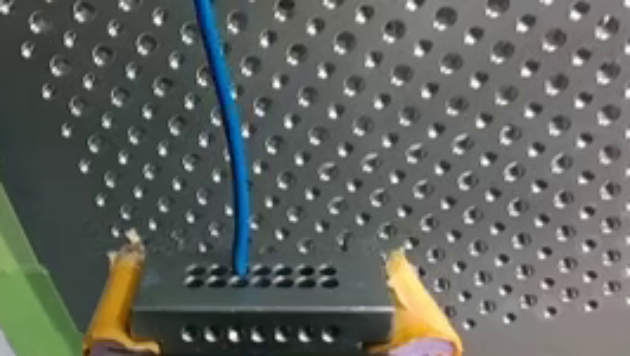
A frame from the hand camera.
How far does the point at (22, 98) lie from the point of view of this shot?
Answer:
I'd say 31 centimetres.
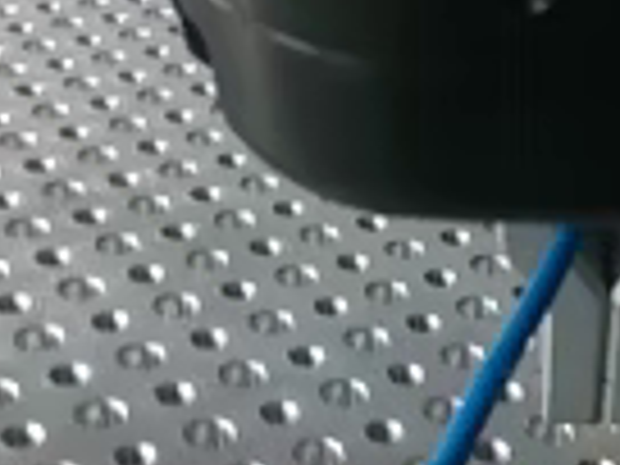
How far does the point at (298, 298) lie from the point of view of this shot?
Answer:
I'd say 29 centimetres.
